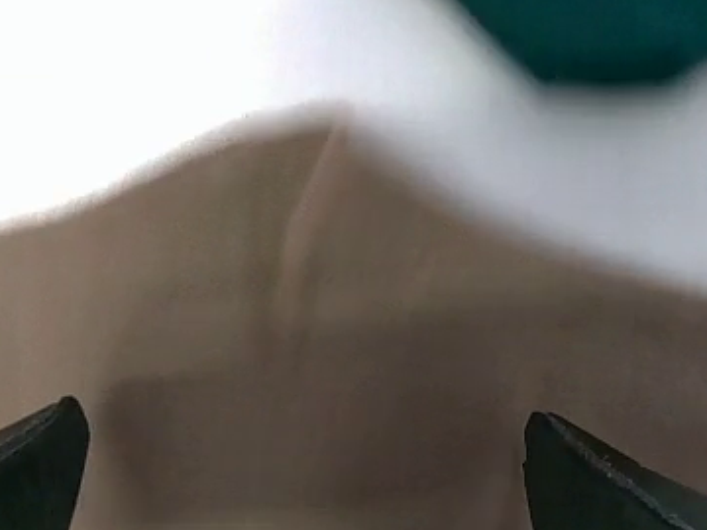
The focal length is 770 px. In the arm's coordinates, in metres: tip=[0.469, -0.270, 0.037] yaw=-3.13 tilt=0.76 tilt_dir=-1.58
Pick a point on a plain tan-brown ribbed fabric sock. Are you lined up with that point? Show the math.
Plain tan-brown ribbed fabric sock: pixel (307, 360)
Where the gripper would land if it went straight down: (304, 413)
Offset right in the picture ≈ 0.001 m
Offset up in the picture ≈ 0.011 m
Picture right, in the arm's axes = (cos(yaw), sin(yaw)) = (cos(-3.13), sin(-3.13)) = (-1.000, -0.012)
Picture up, in the arm's axes = (-sin(yaw), cos(yaw)) = (0.012, -1.000)
Move = offset right · picture right + offset up · picture up = 0.001 · (-1.000, -0.012) + 0.011 · (0.012, -1.000) = (-0.001, -0.011) m
Target = tip + move = (0.469, -0.270) + (-0.001, -0.011) = (0.468, -0.281) m
Distance to move = √((-0.001)² + (-0.011)²) = 0.011 m
Lined up (within 0.02 m)? 0.011 < 0.02, so yes
